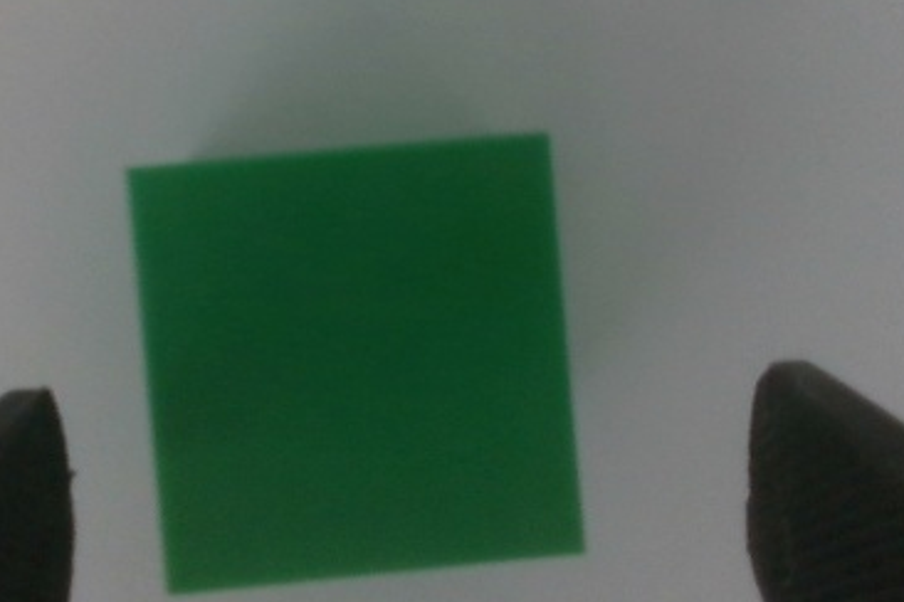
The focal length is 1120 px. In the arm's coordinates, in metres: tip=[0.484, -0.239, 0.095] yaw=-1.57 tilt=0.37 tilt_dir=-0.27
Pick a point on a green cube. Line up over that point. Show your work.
Green cube: at (349, 267)
Spot straight below the gripper: (390, 401)
Offset right in the image ≈ -0.005 m
Offset up in the image ≈ 0.019 m
Image right, in the arm's axes = (cos(yaw), sin(yaw)) = (cos(-1.57), sin(-1.57)) = (0.001, -1.000)
Image up, in the arm's axes = (-sin(yaw), cos(yaw)) = (1.000, 0.001)
Move = offset right × image right + offset up × image up = -0.005 × (0.001, -1.000) + 0.019 × (1.000, 0.001) = (0.019, 0.005) m
New position = tip + move = (0.484, -0.239) + (0.019, 0.005) = (0.503, -0.234) m
Distance to move = √(0.019² + 0.005²) = 0.01965 m
Lined up before moving (within 0.02 m)? 0.01965 < 0.02, so yes
